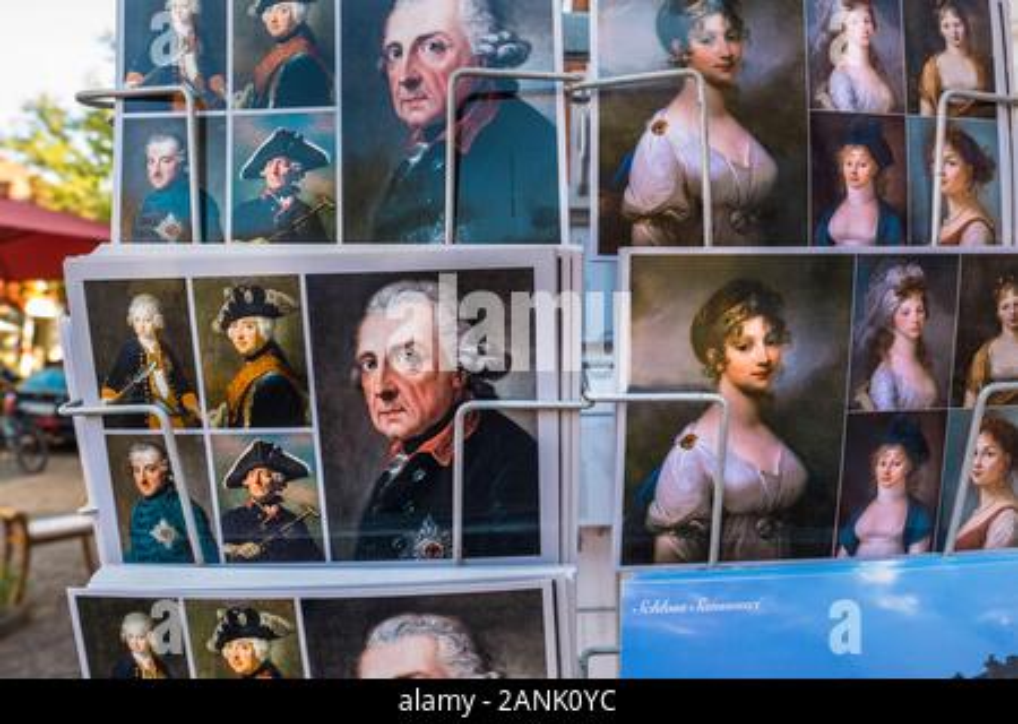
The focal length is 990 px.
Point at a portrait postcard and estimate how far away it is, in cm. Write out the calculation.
Position in the image: (322, 401)
Edge pixels: (82, 397), (557, 415)
Size in the image = sqrt((557 - 82)**2 + (415 - 397)**2) = 475 px
Physical size ~ 14.3 cm
Depth = focal length * physical size / size in the image = 990 * 14.3 / 475 = 29.8 cm
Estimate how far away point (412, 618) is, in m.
0.301
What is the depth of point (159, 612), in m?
0.304
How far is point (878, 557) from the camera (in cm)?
30.8
